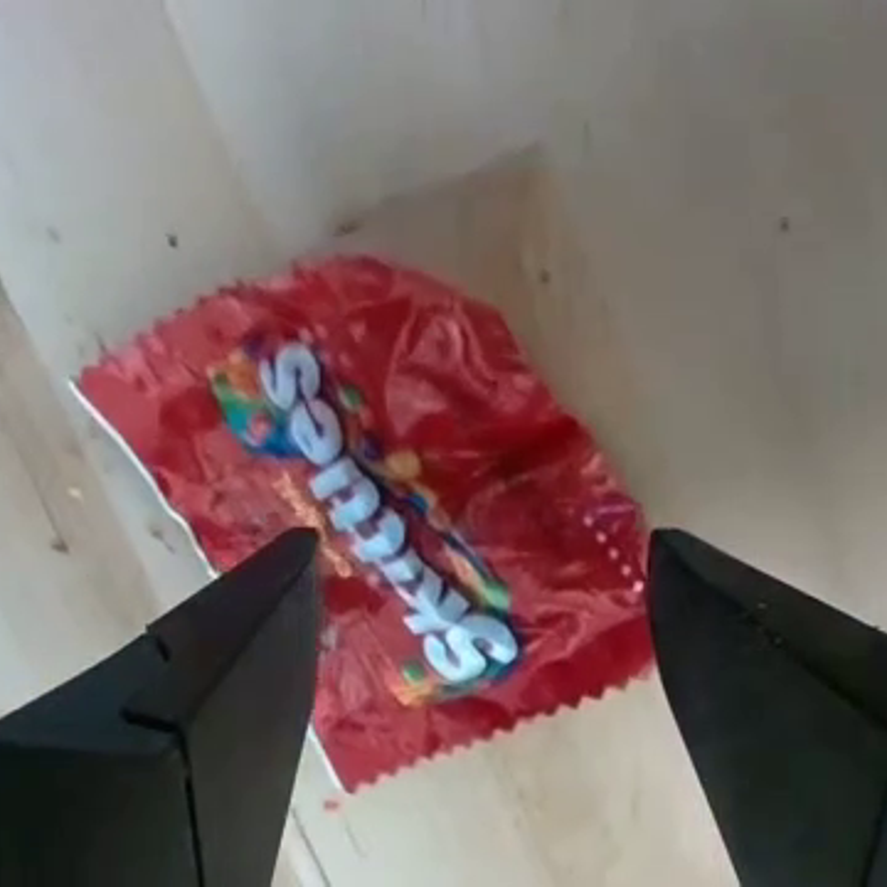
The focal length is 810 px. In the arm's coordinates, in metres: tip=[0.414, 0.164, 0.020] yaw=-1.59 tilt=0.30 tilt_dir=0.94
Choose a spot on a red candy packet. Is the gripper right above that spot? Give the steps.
Red candy packet: pixel (360, 516)
Where the gripper would land: (518, 551)
Gap right in the picture ≈ -0.023 m
Gap up in the picture ≈ 0.006 m
Picture right, in the arm's axes = (cos(yaw), sin(yaw)) = (cos(-1.59), sin(-1.59)) = (-0.019, -1.000)
Picture up, in the arm's axes = (-sin(yaw), cos(yaw)) = (1.000, -0.019)
Move = gap right × picture right + gap up × picture up = -0.023 × (-0.019, -1.000) + 0.006 × (1.000, -0.019) = (0.006, 0.023) m
New position = tip + move = (0.414, 0.164) + (0.006, 0.023) = (0.420, 0.187) m
Distance to move = √(0.006² + 0.023²) = 0.024 m
Lined up (within 0.02 m)? 0.024 ≥ 0.02, so no
